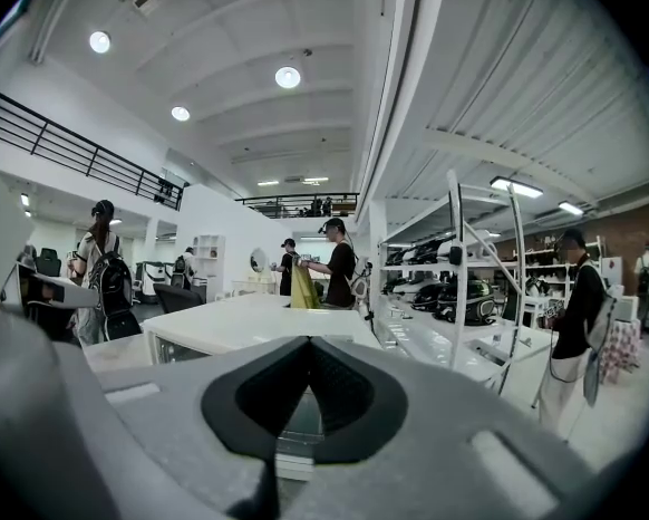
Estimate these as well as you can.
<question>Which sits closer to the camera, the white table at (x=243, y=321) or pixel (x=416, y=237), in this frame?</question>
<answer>white table at (x=243, y=321)</answer>
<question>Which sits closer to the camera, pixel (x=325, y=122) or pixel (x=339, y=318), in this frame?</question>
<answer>pixel (x=339, y=318)</answer>
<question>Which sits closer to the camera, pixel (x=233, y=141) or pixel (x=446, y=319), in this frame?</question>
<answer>pixel (x=446, y=319)</answer>
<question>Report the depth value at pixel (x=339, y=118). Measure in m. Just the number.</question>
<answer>4.15</answer>
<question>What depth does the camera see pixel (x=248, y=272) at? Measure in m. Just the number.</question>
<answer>3.77</answer>
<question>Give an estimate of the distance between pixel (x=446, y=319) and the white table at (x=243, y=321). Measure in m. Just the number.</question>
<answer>1.32</answer>
